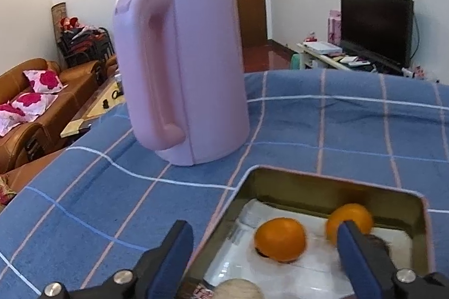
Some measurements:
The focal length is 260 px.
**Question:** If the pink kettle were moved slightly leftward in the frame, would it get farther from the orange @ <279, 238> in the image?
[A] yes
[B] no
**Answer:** A

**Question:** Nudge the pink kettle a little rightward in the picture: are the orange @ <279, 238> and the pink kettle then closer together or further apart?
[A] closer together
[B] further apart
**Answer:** A

